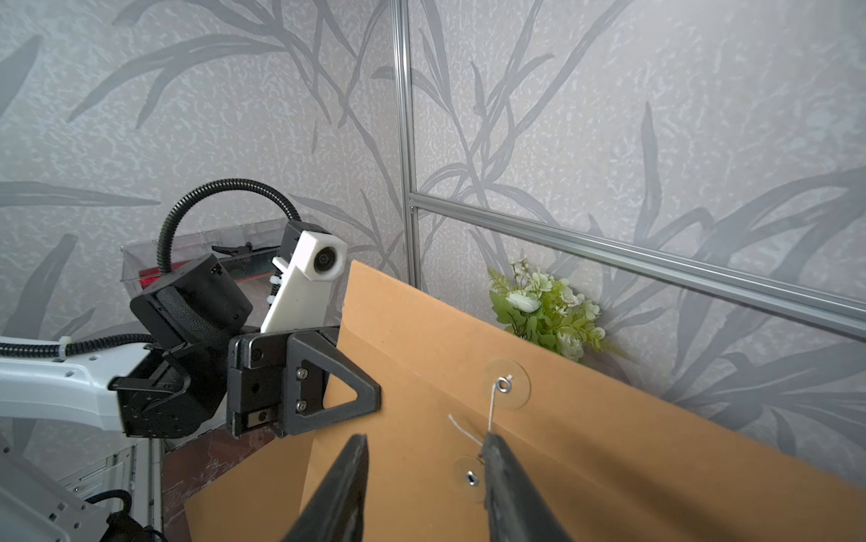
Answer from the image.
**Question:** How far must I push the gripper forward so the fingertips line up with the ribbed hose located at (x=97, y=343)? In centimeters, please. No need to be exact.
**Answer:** Around 16cm forward.

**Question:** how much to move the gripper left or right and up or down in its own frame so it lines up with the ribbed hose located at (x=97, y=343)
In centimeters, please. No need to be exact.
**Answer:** It's 30cm to the left and 9cm down.

